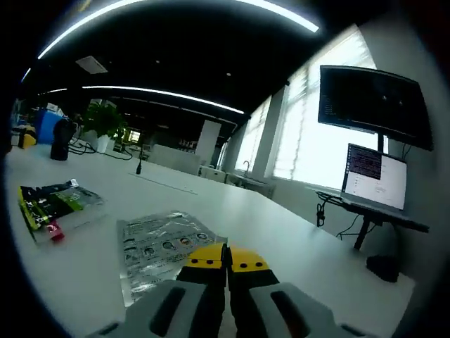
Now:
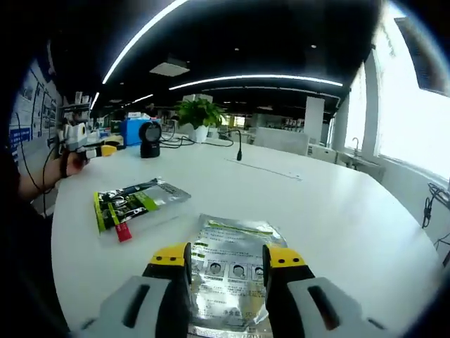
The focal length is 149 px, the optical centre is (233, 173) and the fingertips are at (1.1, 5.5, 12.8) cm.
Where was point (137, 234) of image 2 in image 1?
[68, 233]
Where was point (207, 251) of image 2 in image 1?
[136, 243]
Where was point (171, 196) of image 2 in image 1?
[91, 199]
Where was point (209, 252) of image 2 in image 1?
[138, 245]
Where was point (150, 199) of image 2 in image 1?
[71, 200]
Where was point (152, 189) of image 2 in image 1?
[70, 190]
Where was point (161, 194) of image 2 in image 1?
[80, 196]
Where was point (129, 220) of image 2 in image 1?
[56, 218]
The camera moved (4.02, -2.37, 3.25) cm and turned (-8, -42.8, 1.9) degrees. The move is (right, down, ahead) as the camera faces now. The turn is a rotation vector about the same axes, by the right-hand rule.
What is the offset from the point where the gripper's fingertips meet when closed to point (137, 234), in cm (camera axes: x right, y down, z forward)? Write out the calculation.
Match in image 1: (68, 233)
Lens distortion: too large to triangulate
Depth by eye ≈ 14.1 cm
Right of the camera ≈ -11.6 cm
Down from the camera ≈ 7.4 cm
Offset = (right, down, depth) − fingertips = (-11.6, 7.4, 14.1) − (1.1, 5.5, 12.8) = (-12.7, 1.9, 1.3) cm
Between the fingers? no
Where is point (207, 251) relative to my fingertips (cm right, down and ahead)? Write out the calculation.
Match in image 1: (136, 243)
Lens distortion: too large to triangulate
Depth by eye ≈ 14.2 cm
Right of the camera ≈ -2.7 cm
Down from the camera ≈ 8.2 cm
Offset = (right, down, depth) − fingertips = (-2.7, 8.2, 14.2) − (1.1, 5.5, 12.8) = (-3.8, 2.7, 1.4) cm
Between the fingers? no
